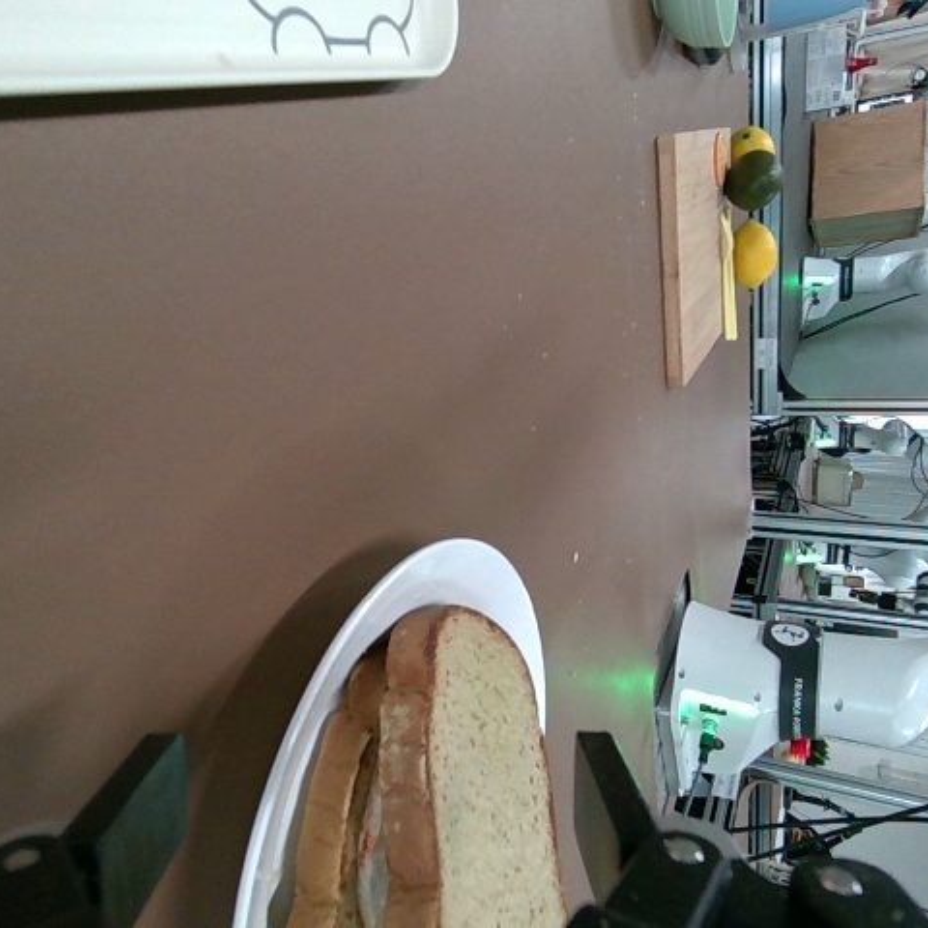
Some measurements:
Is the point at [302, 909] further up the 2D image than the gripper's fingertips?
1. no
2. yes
1. no

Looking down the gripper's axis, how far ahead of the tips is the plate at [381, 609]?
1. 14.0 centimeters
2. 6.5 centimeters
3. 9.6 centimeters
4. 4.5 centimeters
3. 9.6 centimeters

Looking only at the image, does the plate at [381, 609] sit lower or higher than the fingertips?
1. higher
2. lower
1. higher

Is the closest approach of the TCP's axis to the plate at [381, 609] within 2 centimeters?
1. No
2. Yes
2. Yes

